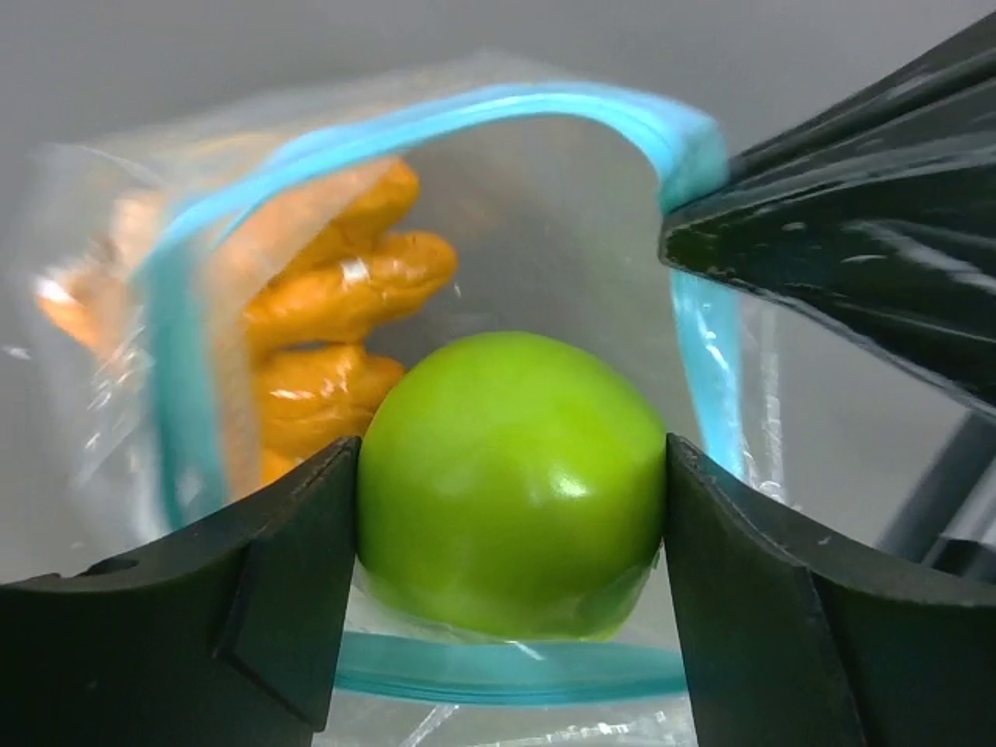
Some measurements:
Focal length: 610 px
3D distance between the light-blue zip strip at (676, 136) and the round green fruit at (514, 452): 0.065 metres
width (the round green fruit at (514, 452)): 0.065 metres
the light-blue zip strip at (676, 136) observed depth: 0.108 metres
